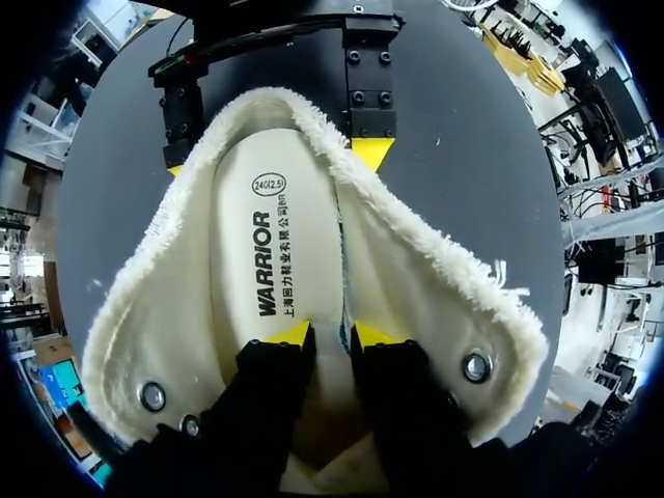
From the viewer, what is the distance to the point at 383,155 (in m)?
0.093

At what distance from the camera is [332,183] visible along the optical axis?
100mm

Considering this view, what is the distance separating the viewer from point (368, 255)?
92 mm

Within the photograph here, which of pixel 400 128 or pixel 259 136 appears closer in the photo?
pixel 259 136

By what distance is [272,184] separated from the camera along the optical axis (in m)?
0.100

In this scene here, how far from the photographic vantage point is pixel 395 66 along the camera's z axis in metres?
0.130

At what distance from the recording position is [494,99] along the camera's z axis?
13.1 centimetres

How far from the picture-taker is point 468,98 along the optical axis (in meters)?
0.129

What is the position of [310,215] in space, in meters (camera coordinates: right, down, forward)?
(-0.011, -0.013, 0.100)

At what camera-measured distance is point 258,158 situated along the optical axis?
0.099 m

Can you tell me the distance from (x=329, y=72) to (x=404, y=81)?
0.058 meters

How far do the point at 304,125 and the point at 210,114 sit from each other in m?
0.105

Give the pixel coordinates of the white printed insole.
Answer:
(258, 250)

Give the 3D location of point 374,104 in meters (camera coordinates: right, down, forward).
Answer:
(0.018, -0.061, 0.081)

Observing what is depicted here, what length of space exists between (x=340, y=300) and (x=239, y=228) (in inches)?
2.37

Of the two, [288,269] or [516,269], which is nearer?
[288,269]

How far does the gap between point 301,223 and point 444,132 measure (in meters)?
0.120

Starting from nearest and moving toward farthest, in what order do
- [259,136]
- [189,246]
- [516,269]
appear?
[189,246]
[259,136]
[516,269]
